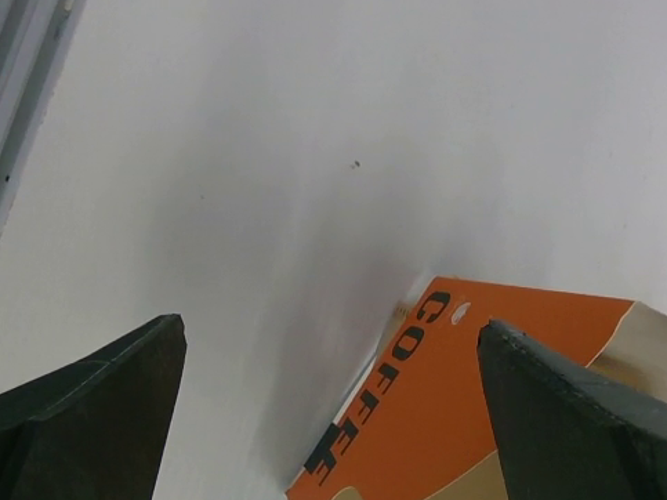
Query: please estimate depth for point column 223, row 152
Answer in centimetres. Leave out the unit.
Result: 26.5
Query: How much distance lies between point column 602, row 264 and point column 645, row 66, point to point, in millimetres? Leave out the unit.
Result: 113
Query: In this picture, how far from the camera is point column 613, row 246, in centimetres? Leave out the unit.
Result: 28.3
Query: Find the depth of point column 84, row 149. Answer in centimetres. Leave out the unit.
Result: 25.8
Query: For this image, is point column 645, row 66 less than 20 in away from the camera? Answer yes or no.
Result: Yes
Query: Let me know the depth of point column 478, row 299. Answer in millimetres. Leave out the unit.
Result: 216
